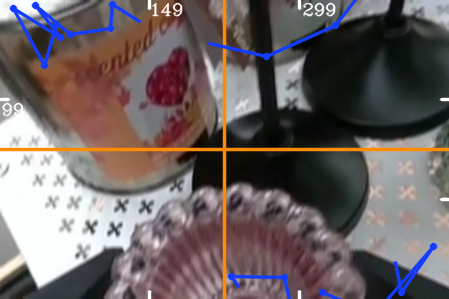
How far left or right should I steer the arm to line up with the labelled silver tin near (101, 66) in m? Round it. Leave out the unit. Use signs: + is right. -0.04
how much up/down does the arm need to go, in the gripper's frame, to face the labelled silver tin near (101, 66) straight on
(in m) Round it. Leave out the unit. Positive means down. -0.05
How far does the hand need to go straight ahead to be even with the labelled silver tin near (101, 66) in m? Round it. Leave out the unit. 0.04
